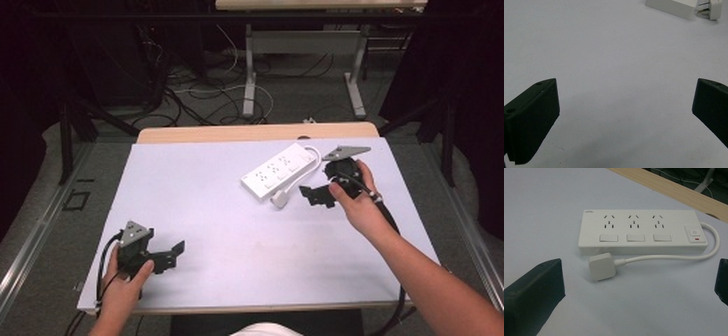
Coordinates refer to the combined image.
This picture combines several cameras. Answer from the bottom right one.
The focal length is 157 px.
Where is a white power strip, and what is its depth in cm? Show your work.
Pixel: (640, 232)
Edges: (580, 232), (703, 232)
Size in pixels = 703 - 580 = 123 px
True size ≈ 21.2 cm
Distance = focal length × true size / size in pixels = 157 × 21.2 / 123 = 27.1 cm
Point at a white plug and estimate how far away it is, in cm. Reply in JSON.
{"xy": [602, 266], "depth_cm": 22.3}
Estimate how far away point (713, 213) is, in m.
0.373
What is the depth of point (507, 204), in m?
0.331
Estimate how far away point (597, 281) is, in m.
0.239
